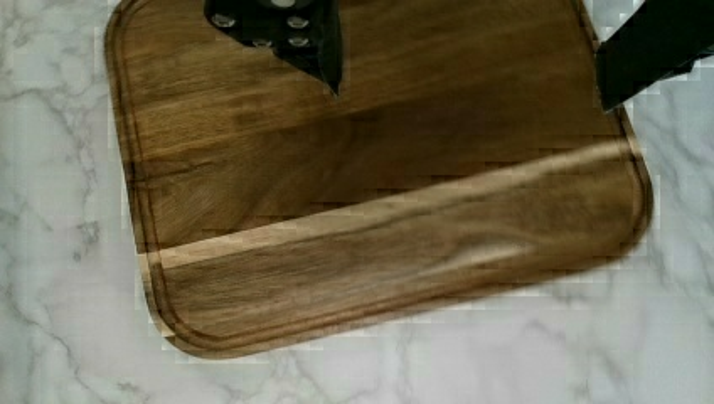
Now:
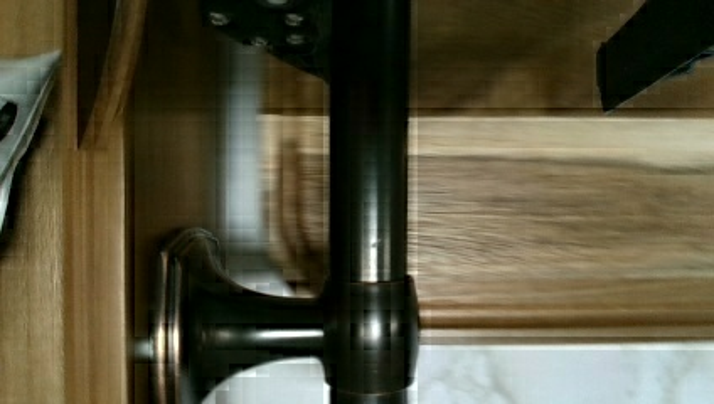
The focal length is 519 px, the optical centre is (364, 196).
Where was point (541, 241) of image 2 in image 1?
[299, 284]
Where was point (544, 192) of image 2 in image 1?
[295, 258]
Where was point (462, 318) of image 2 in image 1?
[266, 335]
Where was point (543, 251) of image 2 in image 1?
[301, 289]
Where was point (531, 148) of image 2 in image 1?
[283, 237]
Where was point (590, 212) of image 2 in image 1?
[321, 262]
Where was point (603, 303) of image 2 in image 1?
[340, 309]
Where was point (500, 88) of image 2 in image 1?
[261, 211]
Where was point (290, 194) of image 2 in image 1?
[162, 291]
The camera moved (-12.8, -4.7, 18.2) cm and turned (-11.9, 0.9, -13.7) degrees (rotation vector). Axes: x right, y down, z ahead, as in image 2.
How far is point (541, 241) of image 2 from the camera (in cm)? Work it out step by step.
In image 1: (299, 284)
Lens distortion: small
With the camera's turn undone = (299, 284) rotated by (11.9, -0.9, 13.7) degrees = (285, 158)
Shift in x = 285 − 541 = -256 px
Pixels from centre = 285 − 364 = -79 px
Depth = (focal length × move right − pixels from centre × move ahead) / shift = (519 × (-12.8) − (-79) × 18.2) / (-256) = (-6643.2 − (-1437.8)) / (-256) = -5205.4 / (-256) = 20.3 cm
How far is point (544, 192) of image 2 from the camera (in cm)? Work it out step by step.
In image 1: (295, 258)
Lens distortion: small
With the camera's turn undone = (295, 258) rotated by (11.9, -0.9, 13.7) degrees = (287, 132)
Shift in x = 287 − 544 = -257 px
Pixels from centre = 287 − 364 = -77 px
Depth = (focal length × move right − pixels from centre × move ahead) / shift = (519 × (-12.8) − (-77) × 18.2) / (-257) = (-6643.2 − (-1401.4)) / (-257) = -5241.8 / (-257) = 20.4 cm
